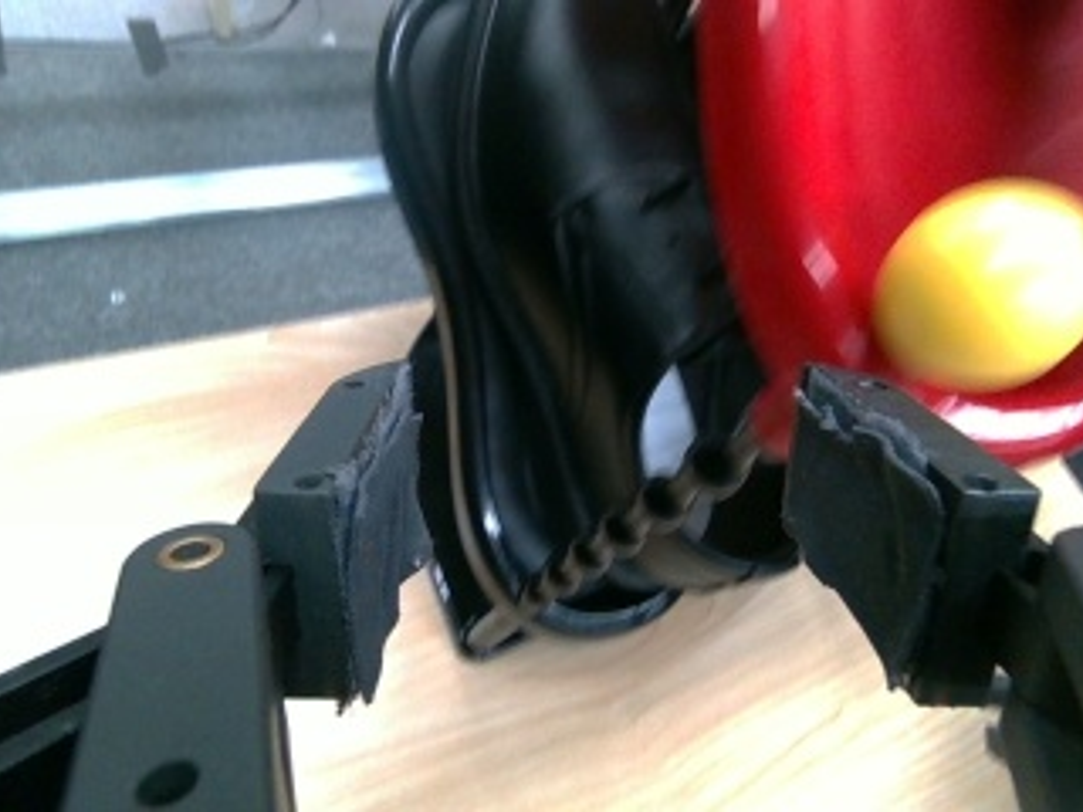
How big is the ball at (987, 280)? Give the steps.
Actual span: about 3.2 cm
Endpoints: (922, 214), (1065, 358)
Apparent span = sqrt((1065 - 922)^2 + (358 - 214)^2) = 203 px
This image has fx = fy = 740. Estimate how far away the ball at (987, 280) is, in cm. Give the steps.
Depth = focal length * actual span / apparent span = 740 * 3.2 / 203 = 11.7 cm
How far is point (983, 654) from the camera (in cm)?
7.7
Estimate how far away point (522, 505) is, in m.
0.309
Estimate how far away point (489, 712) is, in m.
0.393
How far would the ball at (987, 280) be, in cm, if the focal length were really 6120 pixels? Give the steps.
Depth = focal length * actual span / apparent span = 6120 * 3.2 / 203 = 96.5 cm
